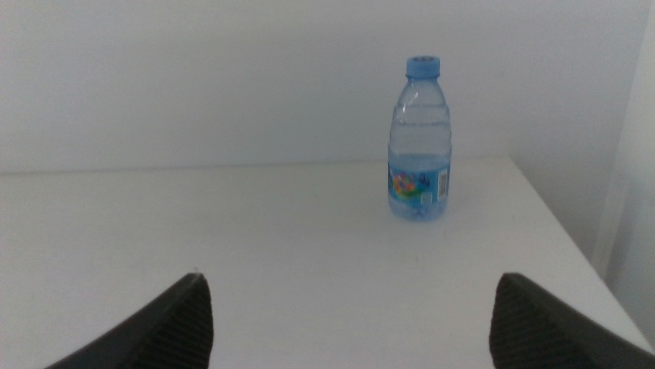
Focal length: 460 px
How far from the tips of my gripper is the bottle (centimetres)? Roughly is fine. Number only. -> 37
